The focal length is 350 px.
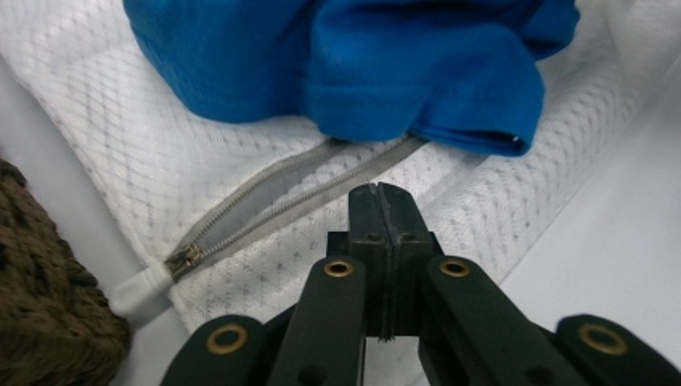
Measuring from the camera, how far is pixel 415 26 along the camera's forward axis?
0.116m

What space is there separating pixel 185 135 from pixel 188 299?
0.071 meters

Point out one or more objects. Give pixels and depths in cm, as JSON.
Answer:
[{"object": "basket", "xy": [48, 306], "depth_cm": 8.7}, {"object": "grey zipper", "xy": [187, 256], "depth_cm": 11.4}]

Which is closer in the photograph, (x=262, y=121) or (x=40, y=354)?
(x=40, y=354)

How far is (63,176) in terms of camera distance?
0.445 feet

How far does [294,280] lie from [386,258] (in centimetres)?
4.3

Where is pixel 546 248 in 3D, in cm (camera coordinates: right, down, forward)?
(7.8, 2.1, 13.1)

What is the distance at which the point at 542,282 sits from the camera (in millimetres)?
125

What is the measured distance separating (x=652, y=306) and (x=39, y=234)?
8.18 inches

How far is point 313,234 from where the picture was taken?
103mm

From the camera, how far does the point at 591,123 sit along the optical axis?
149 mm

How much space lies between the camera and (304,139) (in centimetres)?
14.0

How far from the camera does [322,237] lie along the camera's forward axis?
0.103 meters

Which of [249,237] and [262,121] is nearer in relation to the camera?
[249,237]

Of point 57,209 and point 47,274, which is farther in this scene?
point 57,209

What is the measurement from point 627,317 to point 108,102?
22.0 centimetres

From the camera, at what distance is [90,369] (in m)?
0.090

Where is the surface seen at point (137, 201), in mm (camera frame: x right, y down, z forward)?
(-76, 3, 129)
